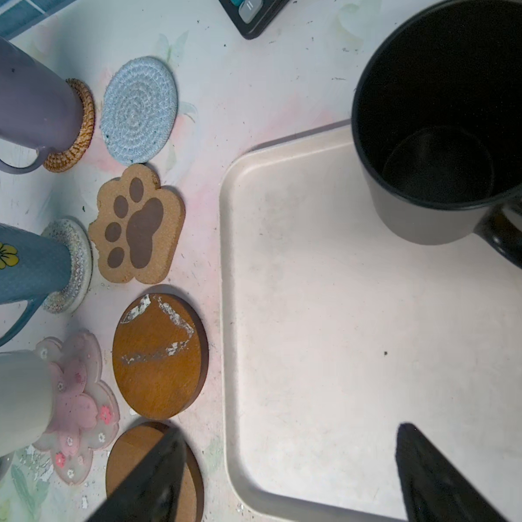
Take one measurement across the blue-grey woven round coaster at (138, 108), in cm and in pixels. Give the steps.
Real size ≈ 10.9 cm
Edge pixels: (133, 163), (146, 56)
Size in pixels = √((146 - 133)² + (163 - 56)²) = 108 px
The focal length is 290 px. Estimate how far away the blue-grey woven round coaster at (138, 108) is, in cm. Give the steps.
Distance = focal length · real size / size in pixels = 290 · 10.9 / 108 = 29.3 cm
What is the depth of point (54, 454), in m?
0.337
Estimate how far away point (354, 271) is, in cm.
22.1
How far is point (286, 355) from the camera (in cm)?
23.8
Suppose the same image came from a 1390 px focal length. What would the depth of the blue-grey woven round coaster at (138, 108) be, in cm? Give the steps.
Distance = focal length · real size / size in pixels = 1390 · 10.9 / 108 = 140.3 cm
